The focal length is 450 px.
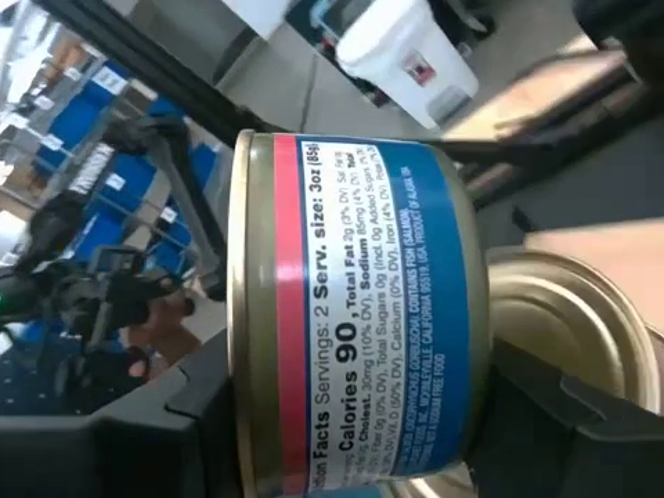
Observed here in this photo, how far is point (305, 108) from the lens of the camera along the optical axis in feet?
12.553

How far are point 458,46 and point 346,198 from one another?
2.612 metres

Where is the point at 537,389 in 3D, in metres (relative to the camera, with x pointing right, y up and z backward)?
(0.031, -0.021, -0.069)

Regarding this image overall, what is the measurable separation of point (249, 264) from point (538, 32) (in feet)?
7.906

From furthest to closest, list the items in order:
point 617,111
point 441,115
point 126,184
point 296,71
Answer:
point 296,71 → point 126,184 → point 441,115 → point 617,111

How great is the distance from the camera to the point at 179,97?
0.474 meters

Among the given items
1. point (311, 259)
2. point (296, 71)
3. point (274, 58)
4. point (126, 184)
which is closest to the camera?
point (311, 259)

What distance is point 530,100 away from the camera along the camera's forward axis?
22.87 inches

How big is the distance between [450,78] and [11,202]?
3361 mm

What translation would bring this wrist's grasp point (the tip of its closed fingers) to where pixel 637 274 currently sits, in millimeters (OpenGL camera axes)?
(149, 6, -122)

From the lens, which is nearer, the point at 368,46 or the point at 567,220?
the point at 567,220

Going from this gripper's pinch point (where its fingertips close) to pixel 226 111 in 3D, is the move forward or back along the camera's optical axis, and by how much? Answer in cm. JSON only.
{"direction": "forward", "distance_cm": 38.0}

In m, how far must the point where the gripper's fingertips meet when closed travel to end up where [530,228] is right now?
0.225

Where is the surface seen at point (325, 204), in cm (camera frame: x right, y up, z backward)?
(-0.1, 0.8, -7.7)

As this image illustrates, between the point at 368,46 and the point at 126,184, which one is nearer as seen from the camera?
the point at 368,46

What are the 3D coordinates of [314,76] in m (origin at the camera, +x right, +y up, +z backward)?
(-0.163, 1.576, -4.085)

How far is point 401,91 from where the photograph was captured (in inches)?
84.34

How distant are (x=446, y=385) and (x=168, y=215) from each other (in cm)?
383.4

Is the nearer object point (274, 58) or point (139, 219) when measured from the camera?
point (139, 219)

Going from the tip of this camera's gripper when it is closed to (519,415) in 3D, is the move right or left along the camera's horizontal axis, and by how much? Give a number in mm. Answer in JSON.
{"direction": "right", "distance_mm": 23}

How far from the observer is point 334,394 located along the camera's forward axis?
0.073 m

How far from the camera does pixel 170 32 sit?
462.9 cm

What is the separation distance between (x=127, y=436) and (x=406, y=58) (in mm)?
2217

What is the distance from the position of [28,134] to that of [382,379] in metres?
4.182

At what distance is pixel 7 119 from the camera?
11.114ft

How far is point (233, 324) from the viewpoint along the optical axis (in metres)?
0.069

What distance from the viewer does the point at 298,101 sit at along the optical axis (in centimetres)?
403.8
